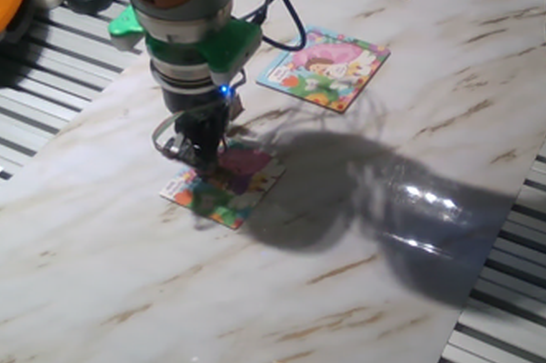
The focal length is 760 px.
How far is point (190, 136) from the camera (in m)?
0.871
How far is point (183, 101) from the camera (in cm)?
82.9
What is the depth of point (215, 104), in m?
0.848
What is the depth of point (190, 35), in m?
0.746
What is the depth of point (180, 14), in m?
0.719
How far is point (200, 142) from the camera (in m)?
0.910
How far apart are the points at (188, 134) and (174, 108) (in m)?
0.038
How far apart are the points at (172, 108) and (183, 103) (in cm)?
2.3
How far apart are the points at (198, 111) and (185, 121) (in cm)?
2.3
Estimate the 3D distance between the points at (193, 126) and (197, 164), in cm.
5.9
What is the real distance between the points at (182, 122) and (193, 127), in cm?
1.8
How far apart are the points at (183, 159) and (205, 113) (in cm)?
6.5
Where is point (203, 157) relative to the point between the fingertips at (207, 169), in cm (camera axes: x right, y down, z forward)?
0.7, -1.5, -5.0
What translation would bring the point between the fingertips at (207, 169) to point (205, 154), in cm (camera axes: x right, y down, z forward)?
0.9, -1.9, -5.0
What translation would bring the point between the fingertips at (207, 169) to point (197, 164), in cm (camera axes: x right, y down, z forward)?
0.2, -0.7, -6.3
